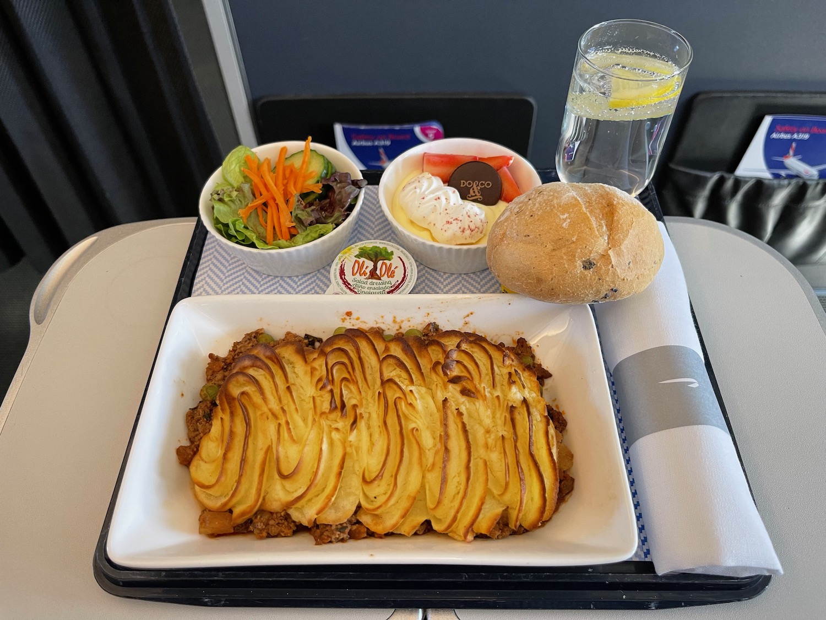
Who is nearer to the camera, the white salad bowl seen at <297, 254> or the bread roll?

the bread roll

Can u tell how long the black tray is
In m, please.

approximately 0.31 metres

Do you think the drinking glass or the black tray is closer to the camera?

the black tray

check: width of the rolled napkin < 0.1 metres? (Y/N)

Y

Length of the bread roll (m)?

approximately 0.09 metres

What's the white salad bowl seen at <297, 254>'s width (m)?

approximately 0.09 metres

The drinking glass, length end to end (m)?

approximately 0.10 metres

how wide is the drinking glass, more than 0.03 metres? (Y/N)

Y

